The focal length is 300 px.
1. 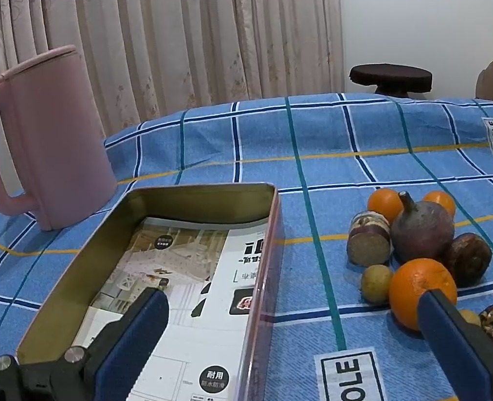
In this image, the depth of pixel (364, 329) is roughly 16.7 cm.
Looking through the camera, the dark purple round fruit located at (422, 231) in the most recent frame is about 18.2 cm away.
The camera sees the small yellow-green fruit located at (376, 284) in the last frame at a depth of 17.5 cm.
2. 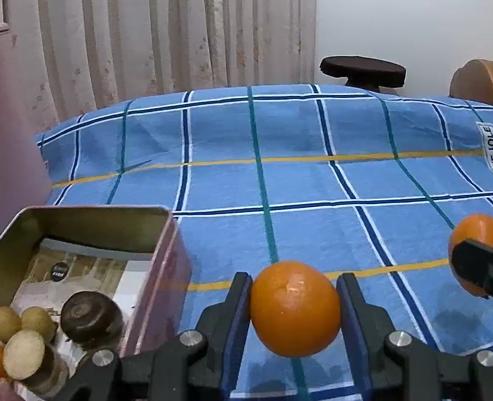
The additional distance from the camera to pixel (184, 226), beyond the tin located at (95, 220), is 4.2 cm.
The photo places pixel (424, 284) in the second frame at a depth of 17.0 cm.
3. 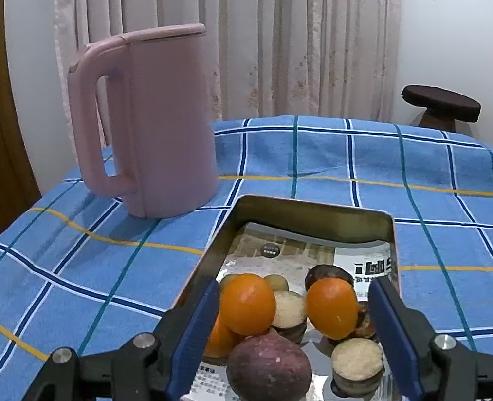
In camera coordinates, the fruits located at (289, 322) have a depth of 18.6 cm.
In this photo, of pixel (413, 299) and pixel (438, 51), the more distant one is pixel (438, 51).
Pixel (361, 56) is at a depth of 183.1 cm.
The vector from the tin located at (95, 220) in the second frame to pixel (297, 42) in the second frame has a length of 224.4 cm.
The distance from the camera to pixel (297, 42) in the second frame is 202.9 cm.
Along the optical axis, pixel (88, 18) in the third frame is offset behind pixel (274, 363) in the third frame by 50.2 cm.
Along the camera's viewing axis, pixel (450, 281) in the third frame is 22.8 cm out.
